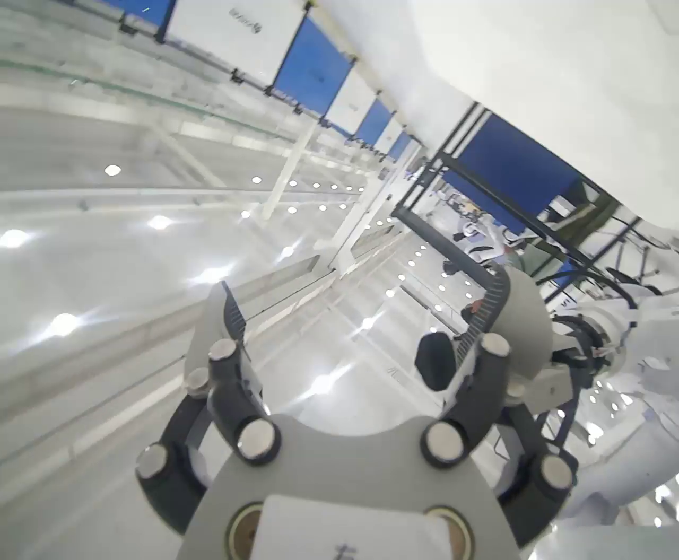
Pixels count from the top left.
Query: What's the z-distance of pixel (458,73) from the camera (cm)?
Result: 53.0 cm
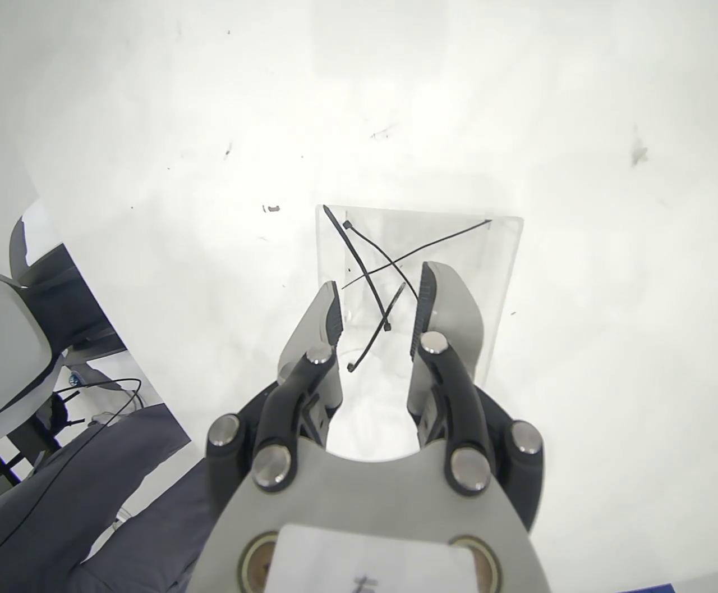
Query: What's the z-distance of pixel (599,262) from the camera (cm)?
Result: 14.8 cm
